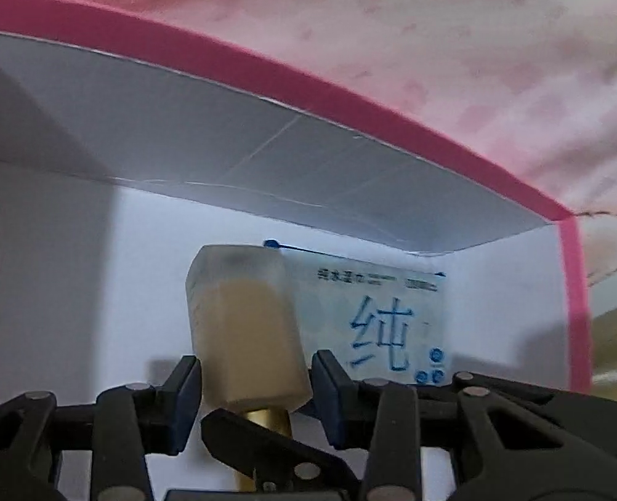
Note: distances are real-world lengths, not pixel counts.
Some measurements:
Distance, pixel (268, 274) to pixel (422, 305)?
around 0.119 m
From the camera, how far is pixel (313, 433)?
around 0.209 m
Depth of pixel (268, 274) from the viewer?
around 0.163 m
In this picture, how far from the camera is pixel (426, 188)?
around 0.187 m
